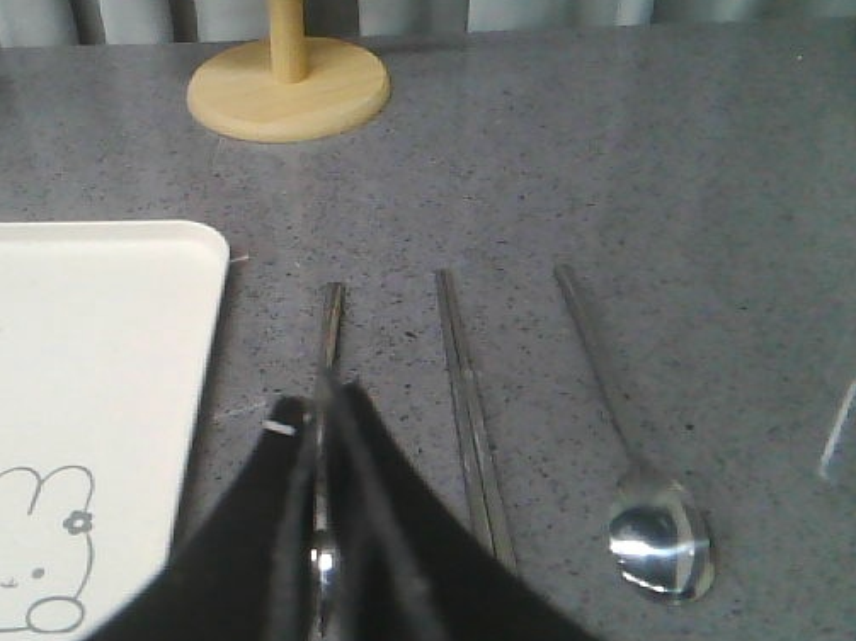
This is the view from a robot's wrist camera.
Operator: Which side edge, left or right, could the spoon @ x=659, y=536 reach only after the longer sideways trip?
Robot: left
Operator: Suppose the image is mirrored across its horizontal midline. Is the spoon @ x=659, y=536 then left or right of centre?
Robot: right
